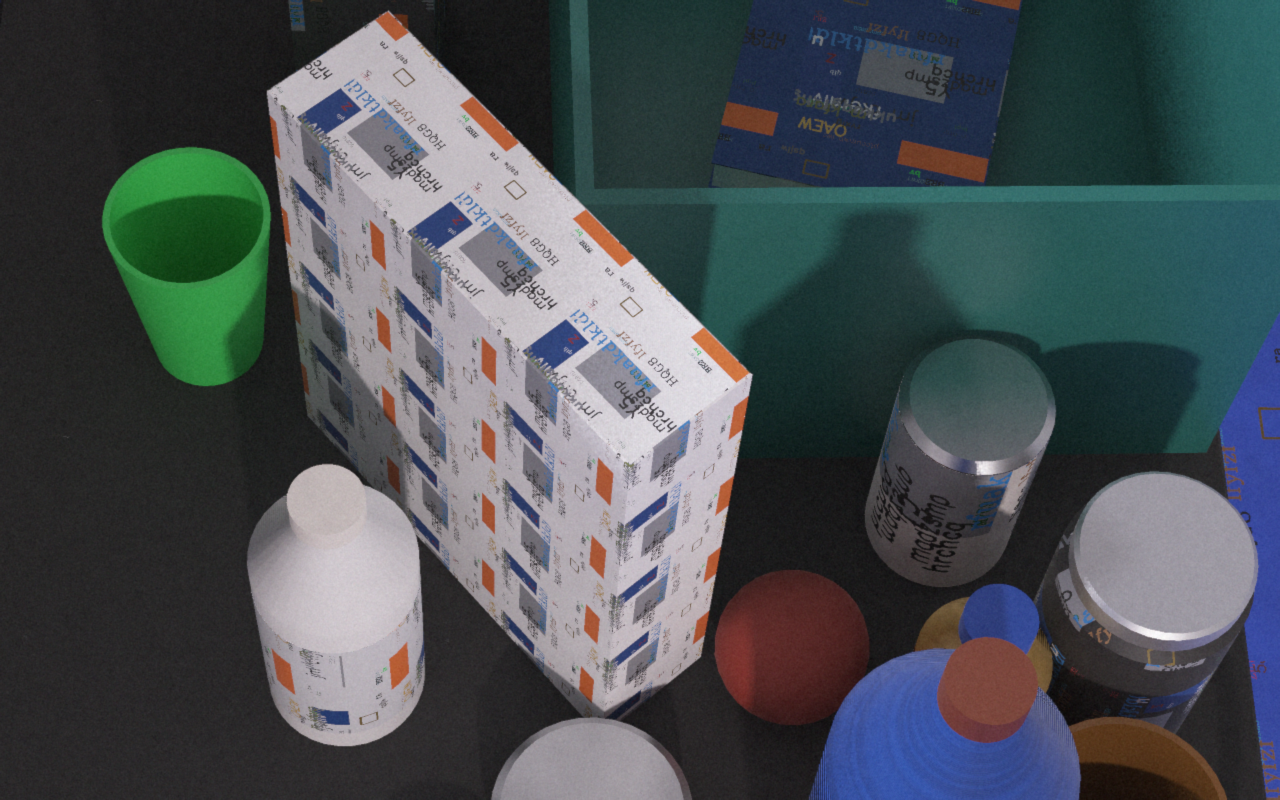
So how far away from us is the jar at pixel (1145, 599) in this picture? Approx. 105.0 cm
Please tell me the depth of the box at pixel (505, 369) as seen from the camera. Approx. 97.9 cm
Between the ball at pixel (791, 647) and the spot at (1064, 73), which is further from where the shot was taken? The spot at (1064, 73)
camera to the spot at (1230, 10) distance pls Approx. 117.7 cm
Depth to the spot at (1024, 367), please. Approx. 112.6 cm
